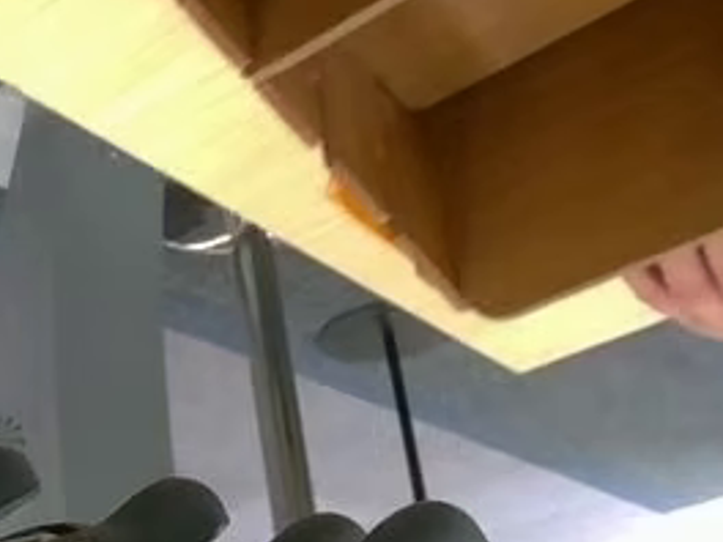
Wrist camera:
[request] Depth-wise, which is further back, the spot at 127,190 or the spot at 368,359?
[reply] The spot at 368,359
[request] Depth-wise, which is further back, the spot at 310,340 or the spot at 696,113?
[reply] The spot at 310,340
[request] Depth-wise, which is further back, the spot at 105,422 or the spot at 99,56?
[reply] The spot at 105,422
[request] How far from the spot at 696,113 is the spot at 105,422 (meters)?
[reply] 1.22 m
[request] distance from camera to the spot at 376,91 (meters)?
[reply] 0.30 m
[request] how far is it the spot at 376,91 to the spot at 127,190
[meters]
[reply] 1.39 m
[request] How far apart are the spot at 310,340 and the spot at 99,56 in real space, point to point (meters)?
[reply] 2.26 m
